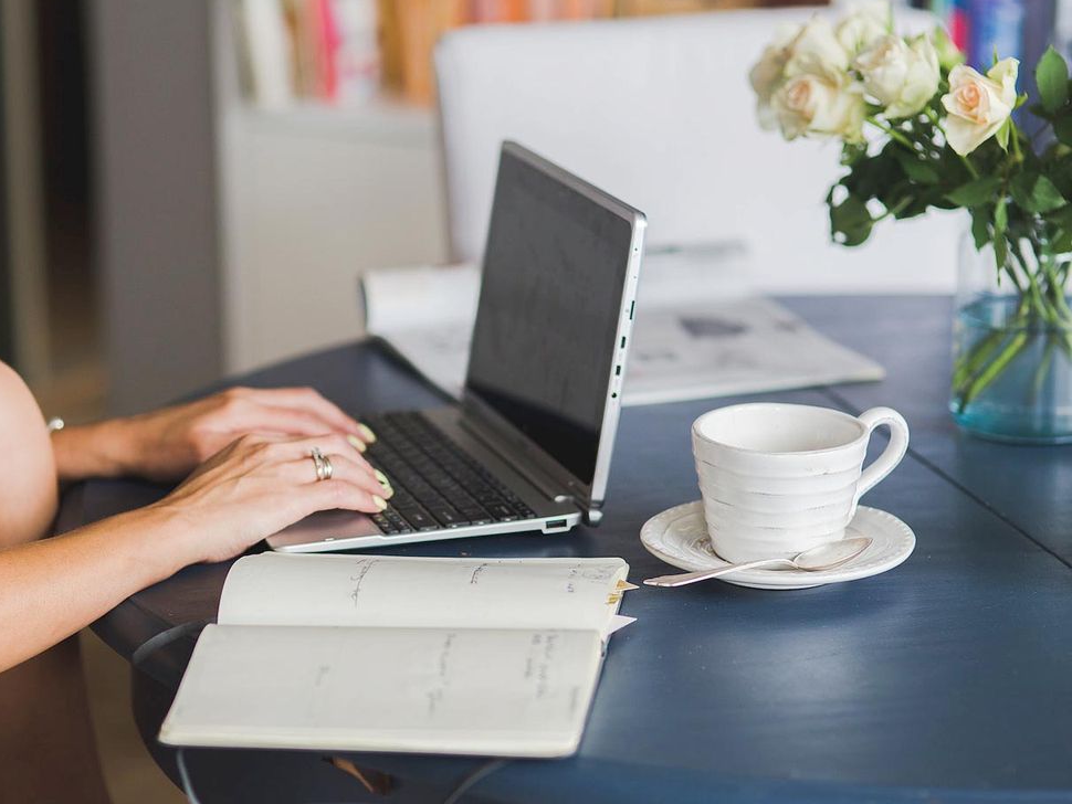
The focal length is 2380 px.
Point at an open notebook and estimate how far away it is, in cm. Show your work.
Location: (402, 656)
Edge pixels: (184, 676), (629, 621)
Size in the image = √((629 − 184)² + (676 − 621)²) = 448 px
True size ≈ 21.9 cm
Depth = focal length × true size / size in the image = 2380 × 21.9 / 448 = 116.3 cm
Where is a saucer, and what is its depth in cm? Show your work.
Location: (699, 550)
Edge pixels: (640, 540), (911, 553)
Size in the image = √((911 − 640)² + (553 − 540)²) = 271 px
True size ≈ 14.9 cm
Depth = focal length × true size / size in the image = 2380 × 14.9 / 271 = 130.9 cm
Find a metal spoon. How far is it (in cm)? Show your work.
Location: (800, 561)
Edge pixels: (643, 582), (872, 542)
Size in the image = √((872 − 643)² + (582 − 542)²) = 232 px
True size ≈ 12.4 cm
Depth = focal length × true size / size in the image = 2380 × 12.4 / 232 = 127.2 cm
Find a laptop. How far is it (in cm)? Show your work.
Location: (514, 380)
Edge pixels: (430, 538), (609, 197)
Size in the image = √((609 − 430)² + (538 − 197)²) = 385 px
True size ≈ 23.1 cm
Depth = focal length × true size / size in the image = 2380 × 23.1 / 385 = 142.8 cm
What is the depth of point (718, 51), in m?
2.062
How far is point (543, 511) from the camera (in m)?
1.364
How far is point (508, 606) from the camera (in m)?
1.209
